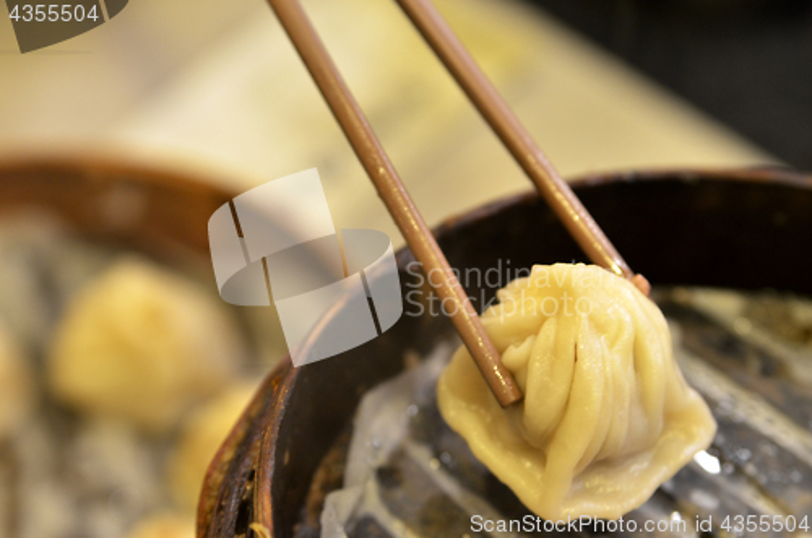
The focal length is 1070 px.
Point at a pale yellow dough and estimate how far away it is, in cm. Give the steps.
Location: (577, 397)
Edges: (509, 286), (645, 501)
Span in pixels = sqrt((645 - 509)**2 + (501 - 286)**2) = 254 px
Real span ~ 4.8 cm
Distance from the camera = focal length * real span / span in pixels = 1070 * 4.8 / 254 = 20.2 cm
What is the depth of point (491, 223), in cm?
22.5
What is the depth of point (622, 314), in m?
0.20
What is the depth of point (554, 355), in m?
0.20
